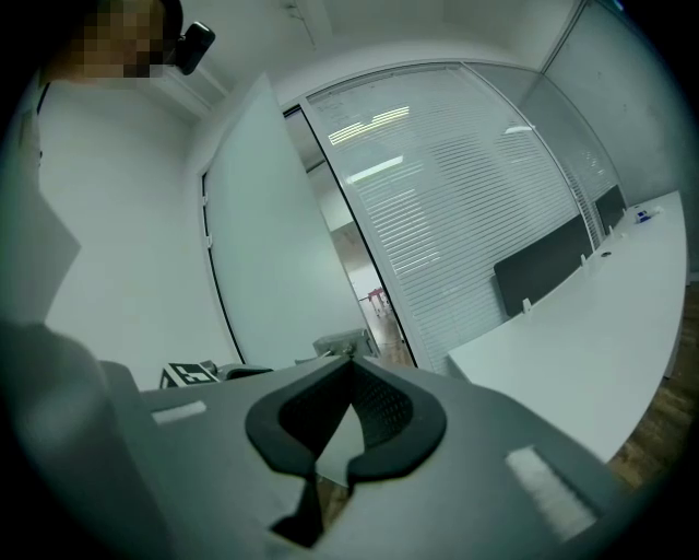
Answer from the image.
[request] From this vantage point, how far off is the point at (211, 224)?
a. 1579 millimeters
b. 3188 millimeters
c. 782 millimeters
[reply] c
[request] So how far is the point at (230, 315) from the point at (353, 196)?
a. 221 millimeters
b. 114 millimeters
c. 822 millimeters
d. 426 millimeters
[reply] c
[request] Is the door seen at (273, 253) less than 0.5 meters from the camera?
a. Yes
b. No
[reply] b
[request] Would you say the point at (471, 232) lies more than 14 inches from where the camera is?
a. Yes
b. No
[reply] a
